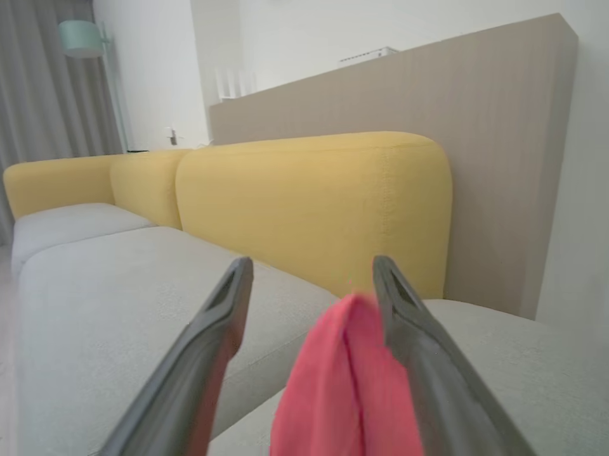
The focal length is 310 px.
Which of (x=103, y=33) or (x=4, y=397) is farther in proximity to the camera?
(x=103, y=33)

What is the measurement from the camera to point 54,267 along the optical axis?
90.9cm

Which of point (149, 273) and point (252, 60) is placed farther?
point (252, 60)

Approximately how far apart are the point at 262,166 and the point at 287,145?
0.095 metres

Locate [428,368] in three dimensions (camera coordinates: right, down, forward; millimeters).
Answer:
(30, 34, 72)

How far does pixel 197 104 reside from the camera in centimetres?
171.6

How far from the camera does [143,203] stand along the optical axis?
1.764 metres

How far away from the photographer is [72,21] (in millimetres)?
2309

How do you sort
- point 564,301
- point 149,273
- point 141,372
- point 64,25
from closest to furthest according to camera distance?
1. point 141,372
2. point 149,273
3. point 564,301
4. point 64,25

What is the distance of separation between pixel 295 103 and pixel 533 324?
1.034 metres

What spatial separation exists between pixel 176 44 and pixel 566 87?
1820mm

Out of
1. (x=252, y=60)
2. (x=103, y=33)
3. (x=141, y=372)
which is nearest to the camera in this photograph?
(x=141, y=372)

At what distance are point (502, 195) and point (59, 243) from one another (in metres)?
1.515

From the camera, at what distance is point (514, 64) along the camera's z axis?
66.9cm

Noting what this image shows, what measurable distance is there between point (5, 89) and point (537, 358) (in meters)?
3.652

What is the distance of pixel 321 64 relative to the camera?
139.2 cm

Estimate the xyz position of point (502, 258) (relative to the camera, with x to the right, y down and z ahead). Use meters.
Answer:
(0.493, 0.075, 0.751)

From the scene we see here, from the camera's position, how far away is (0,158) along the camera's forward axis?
250.0 centimetres

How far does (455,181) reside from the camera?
2.646 ft

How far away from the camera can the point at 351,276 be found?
0.700 m

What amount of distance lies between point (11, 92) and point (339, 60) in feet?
9.213

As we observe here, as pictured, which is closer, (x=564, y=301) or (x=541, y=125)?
(x=541, y=125)

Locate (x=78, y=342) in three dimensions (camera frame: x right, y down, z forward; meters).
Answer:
(-0.389, 0.198, 0.524)
